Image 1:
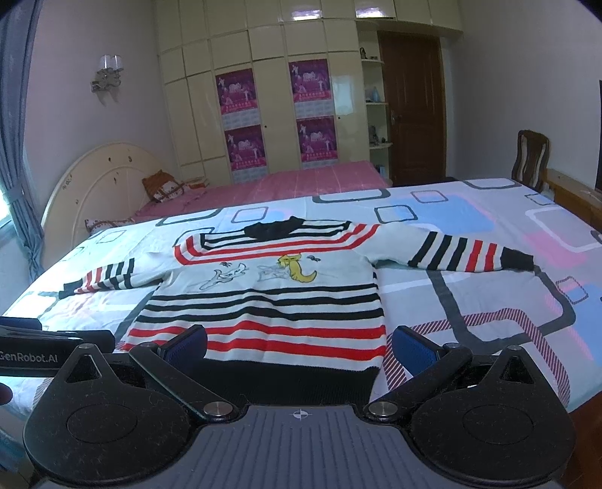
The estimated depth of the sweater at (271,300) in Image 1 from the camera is 0.45 m.
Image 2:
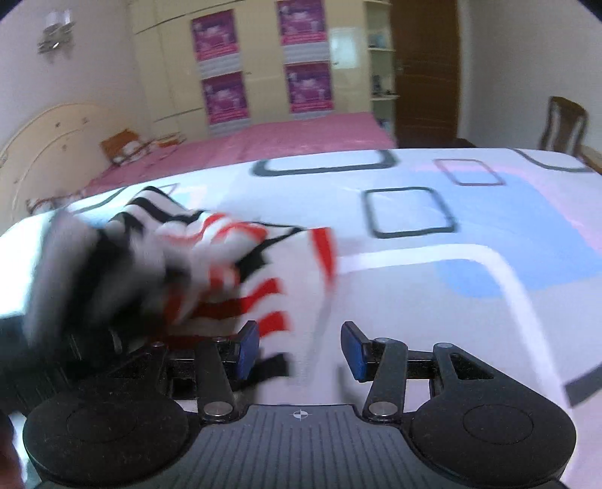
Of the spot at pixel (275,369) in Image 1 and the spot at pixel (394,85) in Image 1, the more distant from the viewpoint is the spot at pixel (394,85) in Image 1.
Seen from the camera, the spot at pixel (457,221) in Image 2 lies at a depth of 0.29 m.
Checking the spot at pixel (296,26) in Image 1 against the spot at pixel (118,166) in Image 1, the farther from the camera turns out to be the spot at pixel (296,26) in Image 1.
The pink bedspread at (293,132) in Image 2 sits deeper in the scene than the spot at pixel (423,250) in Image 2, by 1.22 m.
